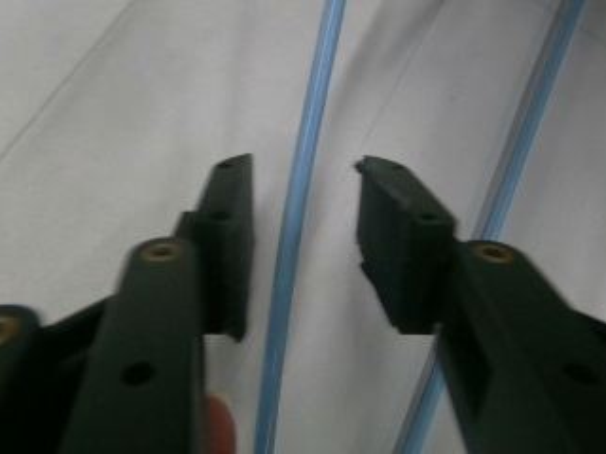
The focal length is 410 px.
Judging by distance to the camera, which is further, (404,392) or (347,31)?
(347,31)

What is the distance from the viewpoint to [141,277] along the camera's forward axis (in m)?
0.07

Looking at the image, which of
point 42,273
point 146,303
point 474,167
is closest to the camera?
point 146,303

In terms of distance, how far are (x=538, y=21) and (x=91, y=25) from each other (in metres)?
0.17

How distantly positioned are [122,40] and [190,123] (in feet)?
0.12

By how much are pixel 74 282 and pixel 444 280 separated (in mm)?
95

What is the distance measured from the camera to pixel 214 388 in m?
0.11

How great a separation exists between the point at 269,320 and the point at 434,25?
124mm

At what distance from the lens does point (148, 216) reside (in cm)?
11.8

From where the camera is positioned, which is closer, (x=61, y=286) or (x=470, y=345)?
(x=470, y=345)

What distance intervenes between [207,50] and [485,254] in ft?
0.35

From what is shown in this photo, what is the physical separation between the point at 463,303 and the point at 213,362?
2.76 inches

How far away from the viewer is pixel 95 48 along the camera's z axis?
126mm

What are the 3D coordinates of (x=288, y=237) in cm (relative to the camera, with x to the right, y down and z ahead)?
(-0.4, 0.3, 10.7)

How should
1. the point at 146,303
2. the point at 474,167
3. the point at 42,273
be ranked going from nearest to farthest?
1. the point at 146,303
2. the point at 42,273
3. the point at 474,167

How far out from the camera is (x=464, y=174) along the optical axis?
0.468ft

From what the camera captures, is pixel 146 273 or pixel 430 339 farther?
pixel 430 339

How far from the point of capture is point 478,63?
6.11 inches

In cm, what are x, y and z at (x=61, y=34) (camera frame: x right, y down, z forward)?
(-7.7, -6.1, 12.5)

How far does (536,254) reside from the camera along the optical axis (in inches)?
5.56

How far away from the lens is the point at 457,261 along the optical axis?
0.08 meters

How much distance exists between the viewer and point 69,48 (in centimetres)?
12.4

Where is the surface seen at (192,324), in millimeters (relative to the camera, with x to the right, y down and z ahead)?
(-16, 14, 60)
